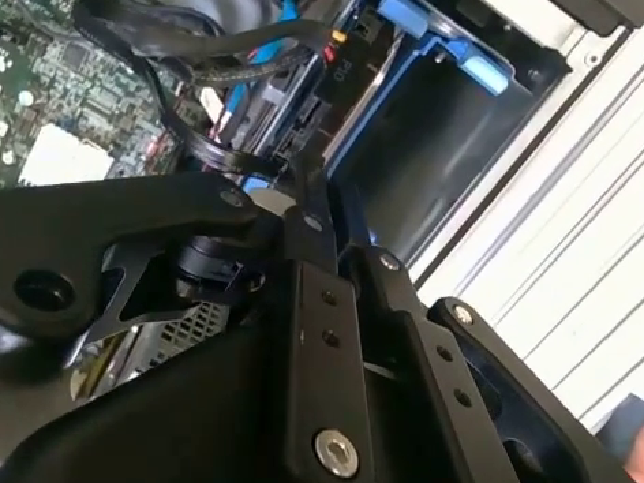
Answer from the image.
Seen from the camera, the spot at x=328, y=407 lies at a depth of 7.3 cm.
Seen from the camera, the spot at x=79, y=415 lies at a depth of 6.4 cm.
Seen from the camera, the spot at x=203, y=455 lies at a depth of 6.7 cm.
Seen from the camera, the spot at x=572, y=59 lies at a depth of 16.4 cm.
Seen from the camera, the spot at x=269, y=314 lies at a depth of 9.6 cm.
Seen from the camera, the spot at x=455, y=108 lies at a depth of 24.2 cm.
